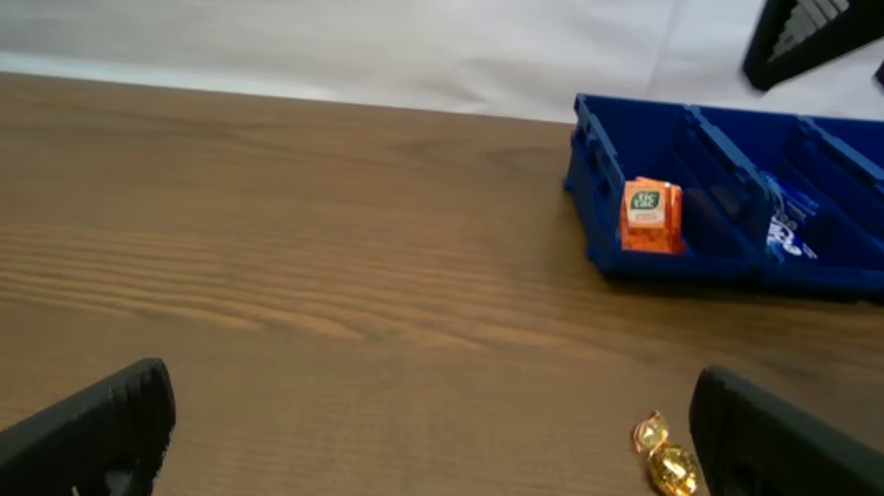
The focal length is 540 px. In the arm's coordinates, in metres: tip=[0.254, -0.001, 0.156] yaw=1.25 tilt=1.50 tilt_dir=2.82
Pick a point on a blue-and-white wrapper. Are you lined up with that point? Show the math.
Blue-and-white wrapper: at (786, 236)
Where the gripper would land if lowered vertically: below the picture
Gap right in the picture ≈ 0.268 m
Gap up in the picture ≈ 0.283 m
Picture right, in the arm's axes = (cos(yaw), sin(yaw)) = (cos(1.25), sin(1.25)) = (0.315, 0.949)
Picture up, in the arm's axes = (-sin(yaw), cos(yaw)) = (-0.949, 0.315)
Move = gap right × picture right + gap up × picture up = 0.268 × (0.315, 0.949) + 0.283 × (-0.949, 0.315) = (-0.184, 0.343) m
Target = tip + move = (0.254, -0.001) + (-0.184, 0.343) = (0.070, 0.342) m
Length of the move = √((-0.184)² + 0.343²) = 0.389 m
Lined up (within 0.02 m)? 0.389 ≥ 0.02, so no
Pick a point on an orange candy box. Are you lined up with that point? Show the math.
Orange candy box: at (650, 218)
Where the gripper would land if lowered vertically: below the picture
Gap right in the picture ≈ 0.154 m
Gap up in the picture ≈ 0.262 m
Picture right, in the arm's axes = (cos(yaw), sin(yaw)) = (cos(1.25), sin(1.25)) = (0.315, 0.949)
Picture up, in the arm's axes = (-sin(yaw), cos(yaw)) = (-0.949, 0.315)
Move = gap right × picture right + gap up × picture up = 0.154 × (0.315, 0.949) + 0.262 × (-0.949, 0.315) = (-0.200, 0.229) m
Target = tip + move = (0.254, -0.001) + (-0.200, 0.229) = (0.054, 0.228) m
Length of the move = √((-0.200)² + 0.229²) = 0.304 m
Lined up (within 0.02 m)? 0.304 ≥ 0.02, so no
